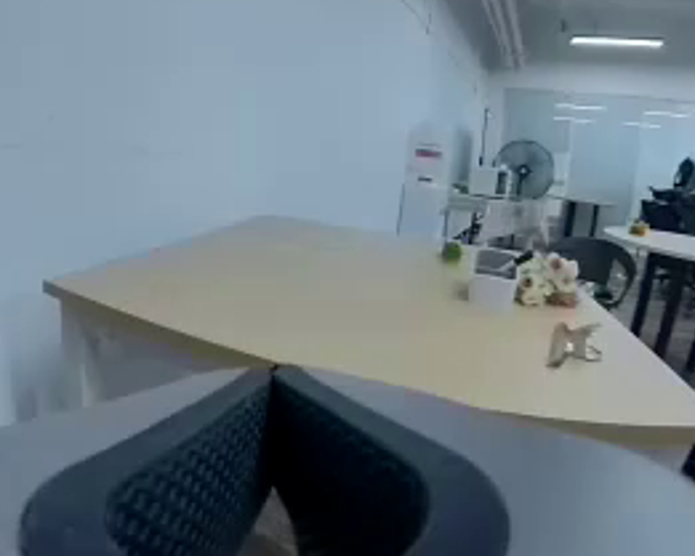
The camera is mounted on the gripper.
Of the point at x=477, y=203 and the clip at pixel x=576, y=347, the one with the larger depth is the point at x=477, y=203.
The point at x=555, y=168 has a depth from the camera of 518 cm.
Measured from the camera, the point at x=9, y=62 is 59 cm away.
From the viewpoint of this photo, the point at x=302, y=256 is 102 cm away.
In the comparison between the point at x=246, y=152 and the point at x=432, y=325, the closer to the camera is the point at x=432, y=325.
The clip at pixel x=576, y=347 and the point at x=302, y=256 sit about 64 cm from each other.
